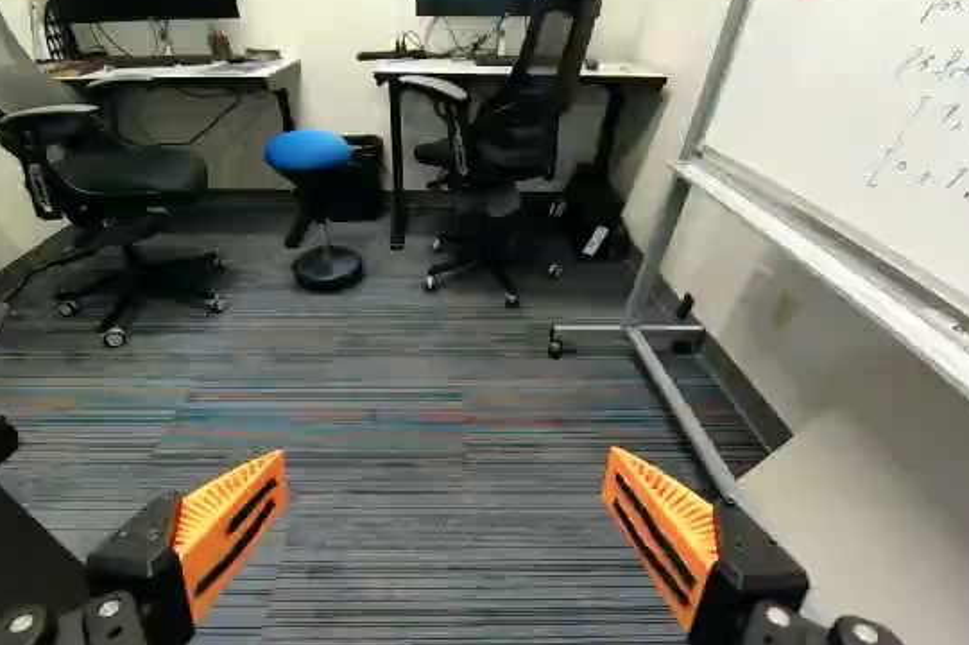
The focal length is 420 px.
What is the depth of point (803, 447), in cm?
95.7
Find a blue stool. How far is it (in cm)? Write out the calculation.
Pixel: (308, 151)
Edges: (305, 129), (323, 291)
Span in the image = √((323 - 305)² + (291 - 129)²) = 163 px
Actual span ≈ 62.6 cm
Distance from the camera = focal length × actual span / span in the image = 420 × 62.6 / 163 = 161.3 cm
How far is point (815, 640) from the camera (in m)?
0.099
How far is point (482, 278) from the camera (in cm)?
200.2
